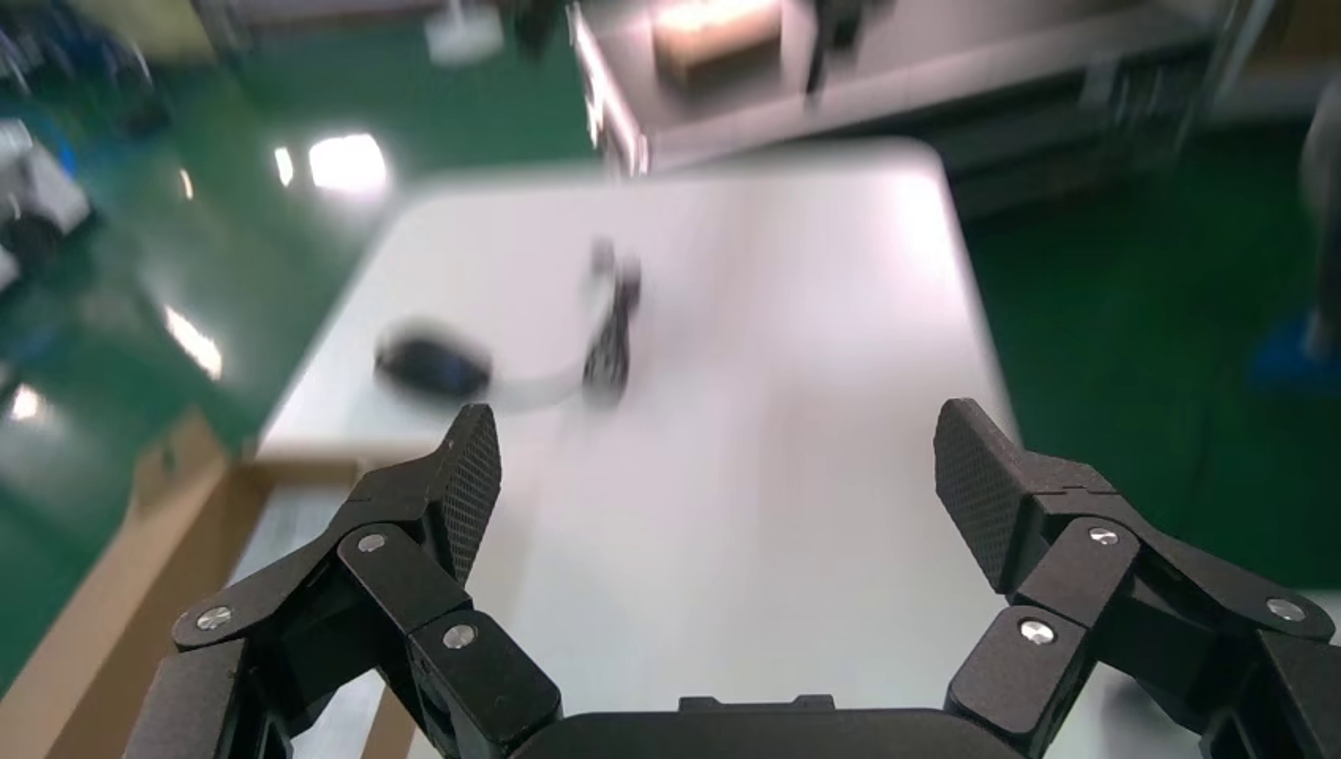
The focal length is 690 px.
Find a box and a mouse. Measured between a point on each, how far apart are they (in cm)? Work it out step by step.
Box: at (203, 490), depth ≈ 47.5 cm
Mouse: at (430, 362), depth ≈ 55.7 cm
Offset across the image ≈ 16.1 cm
Depth offset = 55.7 - 47.5 = 8.2 cm
Total distance = √(offset across the image² + depth offset²) = √(16.1² + 8.2²) = 18.1 cm
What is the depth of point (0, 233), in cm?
207.2
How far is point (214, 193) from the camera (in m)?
2.296
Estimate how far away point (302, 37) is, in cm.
301.4
